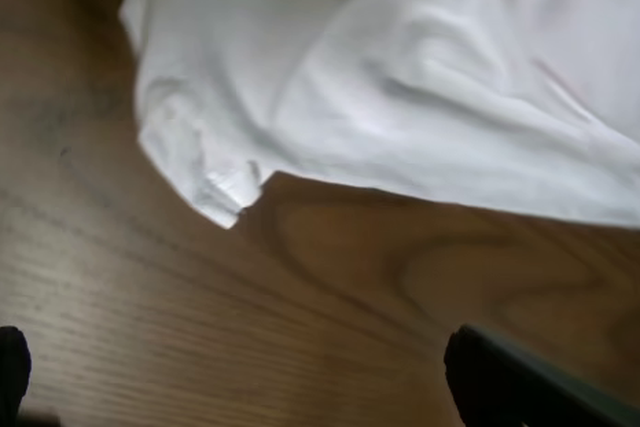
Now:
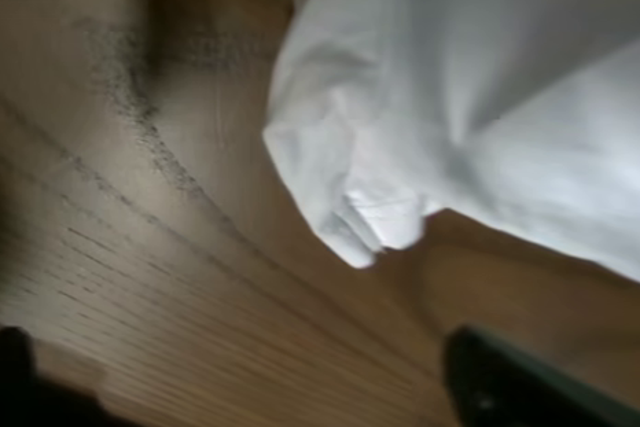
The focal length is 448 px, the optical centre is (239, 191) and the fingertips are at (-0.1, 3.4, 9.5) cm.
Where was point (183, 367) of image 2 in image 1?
[128, 363]
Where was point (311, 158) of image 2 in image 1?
[174, 152]
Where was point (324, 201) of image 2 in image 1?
[191, 180]
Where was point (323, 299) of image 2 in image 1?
[218, 266]
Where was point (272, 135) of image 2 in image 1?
[144, 138]
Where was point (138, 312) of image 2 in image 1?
[82, 317]
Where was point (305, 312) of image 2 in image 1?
[209, 281]
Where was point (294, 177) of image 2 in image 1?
[167, 167]
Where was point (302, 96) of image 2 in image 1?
[154, 107]
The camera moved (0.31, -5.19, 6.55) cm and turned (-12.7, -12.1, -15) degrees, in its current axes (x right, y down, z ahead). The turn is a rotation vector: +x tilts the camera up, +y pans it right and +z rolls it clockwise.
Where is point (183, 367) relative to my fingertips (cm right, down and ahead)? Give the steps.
In image 1: (128, 363)
Lens distortion: small
Without the rotation = (128, 363) rotated by (12.7, 12.1, 15) degrees = (203, 234)
Parallax in y = 234 - 367 = -133 px
Pixels from centre = 234 - 191 = 43 px
Depth = (focal length * move down - pixels from centre * move ahead) / parallax = (448 * (-5.19) - 43 * 6.55) / (-133) = (-2325.12 - 281.65) / (-133) = -2606.77 / (-133) = 19.6 cm
Right of the camera = (x - centre x) * depth / focal length = (183 - 239) * 19.6 / 448 = -2.5 cm
Down from the camera = (y - centre y) * depth / focal length = (367 - 191) * 19.6 / 448 = 7.7 cm
From the fingertips = (right, down, depth) - fingertips = (-2.5, 7.7, 19.6) - (-0.1, 3.4, 9.5) = (-2.4, 4.3, 10.1) cm
If I closed now, would that point be between the fingertips? no
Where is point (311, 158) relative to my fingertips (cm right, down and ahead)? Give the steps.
In image 1: (174, 152)
Lens distortion: small
Without the rotation = (174, 152) rotated by (12.7, 12.1, 15) degrees = (294, 46)
Parallax in y = 46 - 158 = -112 px
Pixels from centre = 46 - 191 = -145 px
Depth = (focal length * move down - pixels from centre * move ahead) / parallax = (448 * (-5.19) - (-145) * 6.55) / (-112) = (-2325.12 - (-949.75)) / (-112) = -1375.37 / (-112) = 12.3 cm
Right of the camera = (x - centre x) * depth / focal length = (311 - 239) * 12.3 / 448 = 2.0 cm
Down from the camera = (y - centre y) * depth / focal length = (158 - 191) * 12.3 / 448 = -0.9 cm
From the fingertips = (right, down, depth) - fingertips = (2.0, -0.9, 12.3) - (-0.1, 3.4, 9.5) = (2.1, -4.3, 2.8) cm
If I closed now, would that point be between the fingertips? no
